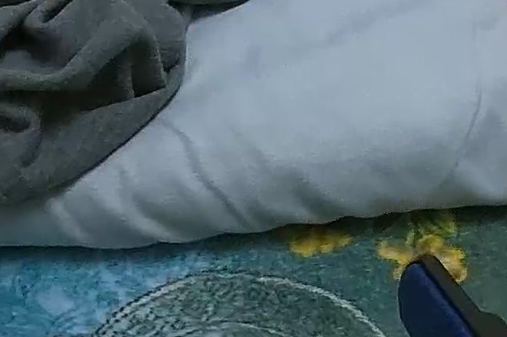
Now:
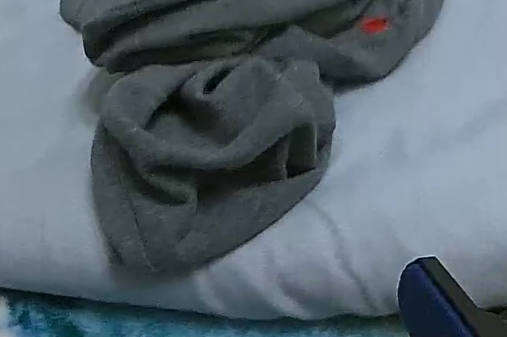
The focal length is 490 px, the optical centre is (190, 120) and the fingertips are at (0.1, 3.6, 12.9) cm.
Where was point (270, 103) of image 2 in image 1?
[104, 23]
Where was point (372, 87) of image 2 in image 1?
[232, 10]
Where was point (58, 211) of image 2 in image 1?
out of view
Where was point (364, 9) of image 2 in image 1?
out of view
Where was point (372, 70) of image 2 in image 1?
out of view
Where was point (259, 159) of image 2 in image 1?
[99, 79]
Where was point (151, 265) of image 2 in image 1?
[2, 195]
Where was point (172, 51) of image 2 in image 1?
out of view
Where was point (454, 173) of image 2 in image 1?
[317, 79]
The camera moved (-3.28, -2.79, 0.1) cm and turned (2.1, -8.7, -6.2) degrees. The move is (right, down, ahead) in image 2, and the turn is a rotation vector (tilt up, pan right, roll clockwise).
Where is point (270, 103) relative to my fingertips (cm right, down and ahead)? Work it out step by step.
Match in image 1: (104, 23)
Lens distortion: small
With the camera's turn undone = (104, 23) rotated by (-2.1, 8.7, 6.2) degrees = (189, 38)
Parallax in x = 189 − 270 = -81 px
Pixels from centre = 189 − 190 = -1 px
Depth = (focal length × move right − pixels from centre × move ahead) / parallax = (490 × (-3.28) − (-1) × 0.1) / (-81) = (-1607.2 − (-0.1)) / (-81) = -1607.1 / (-81) = 19.8 cm
Right of the camera = (x − centre x) × depth / focal length = (270 − 190) × 19.8 / 490 = 3.2 cm
Down from the camera = (y − centre y) × depth / focal length = (103 − 120) × 19.8 / 490 = -0.7 cm
From the fingertips = (right, down, depth) − fingertips = (3.2, -0.7, 19.8) − (0.1, 3.6, 12.9) = (3.1, -4.3, 6.9) cm
Is that point where the fingertips would close? no
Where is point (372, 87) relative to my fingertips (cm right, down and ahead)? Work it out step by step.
Match in image 1: (232, 10)
Lens distortion: too large to triangulate
Depth by eye ≈ 25.5 cm
Right of the camera ≈ 9.9 cm
Down from the camera ≈ -1.8 cm
From the fingertips = (right, down, depth) − fingertips = (9.9, -1.8, 25.5) − (0.1, 3.6, 12.9) = (9.8, -5.4, 12.6) cm
Is that point where the fingertips would close? no
